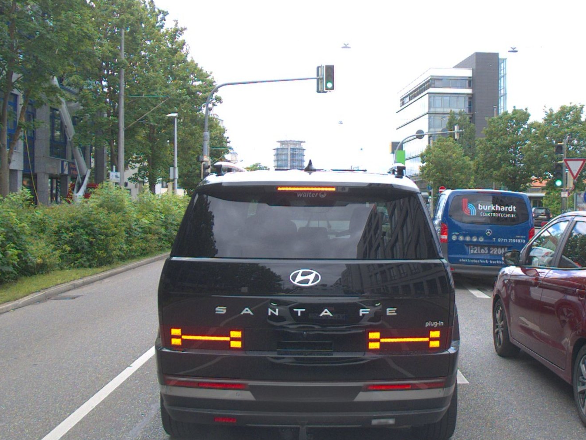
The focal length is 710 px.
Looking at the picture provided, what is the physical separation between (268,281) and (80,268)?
13269mm

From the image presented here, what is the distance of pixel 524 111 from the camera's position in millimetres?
62973

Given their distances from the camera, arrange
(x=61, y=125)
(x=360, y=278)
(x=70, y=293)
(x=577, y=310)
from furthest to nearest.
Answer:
(x=61, y=125), (x=70, y=293), (x=577, y=310), (x=360, y=278)

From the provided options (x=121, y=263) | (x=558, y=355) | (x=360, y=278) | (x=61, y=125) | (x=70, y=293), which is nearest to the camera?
(x=360, y=278)

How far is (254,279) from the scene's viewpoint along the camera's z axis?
380cm

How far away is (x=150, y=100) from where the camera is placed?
41.7m

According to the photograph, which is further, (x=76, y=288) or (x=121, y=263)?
(x=121, y=263)

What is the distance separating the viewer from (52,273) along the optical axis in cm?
1480

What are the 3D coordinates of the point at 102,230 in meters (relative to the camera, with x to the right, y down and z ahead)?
(-4.34, 0.22, 16.57)

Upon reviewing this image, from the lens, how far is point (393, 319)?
3.73 m

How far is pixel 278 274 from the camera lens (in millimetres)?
3815

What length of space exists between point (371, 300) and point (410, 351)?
33 cm

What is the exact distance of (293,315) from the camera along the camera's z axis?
3656 mm

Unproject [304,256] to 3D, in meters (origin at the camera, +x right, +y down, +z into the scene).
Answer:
(0.07, 0.18, 3.81)

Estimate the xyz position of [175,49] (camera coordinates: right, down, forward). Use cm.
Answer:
(-764, -1062, 4696)

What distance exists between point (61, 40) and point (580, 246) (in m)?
22.8

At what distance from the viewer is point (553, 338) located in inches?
230

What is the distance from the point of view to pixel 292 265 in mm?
3732

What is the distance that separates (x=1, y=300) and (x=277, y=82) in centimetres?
1708

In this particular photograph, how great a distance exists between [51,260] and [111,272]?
169cm

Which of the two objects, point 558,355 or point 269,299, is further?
point 558,355

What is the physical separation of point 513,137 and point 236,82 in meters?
40.9

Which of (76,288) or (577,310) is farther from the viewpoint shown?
(76,288)
